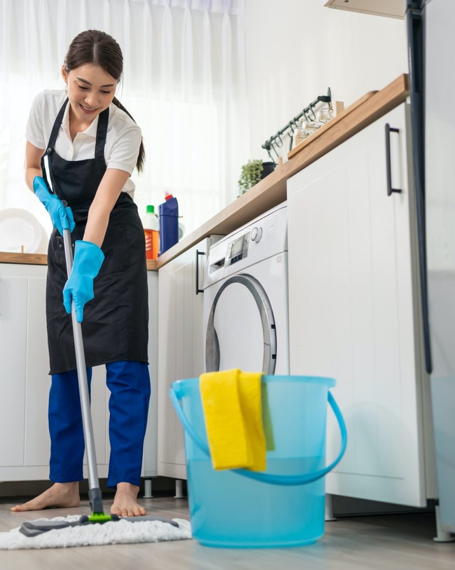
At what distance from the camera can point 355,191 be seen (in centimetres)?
142

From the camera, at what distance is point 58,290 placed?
2105 mm

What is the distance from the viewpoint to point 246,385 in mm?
1165

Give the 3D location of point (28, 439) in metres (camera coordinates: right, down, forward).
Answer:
(-0.67, 0.52, 2.35)

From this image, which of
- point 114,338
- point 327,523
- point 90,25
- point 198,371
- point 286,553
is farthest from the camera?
point 90,25

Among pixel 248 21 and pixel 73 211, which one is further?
pixel 248 21

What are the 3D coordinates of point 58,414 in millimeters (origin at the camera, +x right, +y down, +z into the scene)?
(-496, 380, 2065)

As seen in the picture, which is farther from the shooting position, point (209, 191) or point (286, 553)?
point (209, 191)

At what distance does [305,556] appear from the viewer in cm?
112

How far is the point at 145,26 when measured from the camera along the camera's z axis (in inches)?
152

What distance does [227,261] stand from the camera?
2.05m

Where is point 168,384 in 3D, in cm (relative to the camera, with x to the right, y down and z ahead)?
(-21, 35, 247)

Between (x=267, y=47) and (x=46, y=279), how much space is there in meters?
1.89

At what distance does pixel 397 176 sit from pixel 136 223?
98cm

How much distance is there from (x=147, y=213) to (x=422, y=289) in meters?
2.19

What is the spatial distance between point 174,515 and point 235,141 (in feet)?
8.14

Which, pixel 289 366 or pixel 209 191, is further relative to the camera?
pixel 209 191

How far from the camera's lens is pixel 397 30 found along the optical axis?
2.36 meters

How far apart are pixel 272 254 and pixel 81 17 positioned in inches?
101

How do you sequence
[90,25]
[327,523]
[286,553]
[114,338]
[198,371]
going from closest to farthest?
[286,553], [327,523], [114,338], [198,371], [90,25]

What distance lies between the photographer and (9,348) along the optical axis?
7.79 ft

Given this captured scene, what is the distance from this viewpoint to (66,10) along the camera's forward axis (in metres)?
3.74

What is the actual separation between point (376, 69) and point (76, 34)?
1901 millimetres
